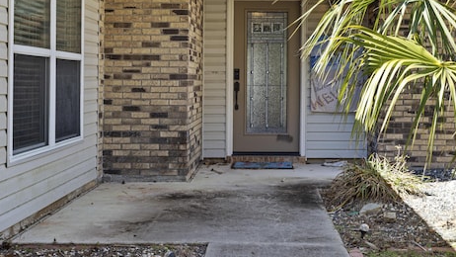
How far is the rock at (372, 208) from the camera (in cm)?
490.6
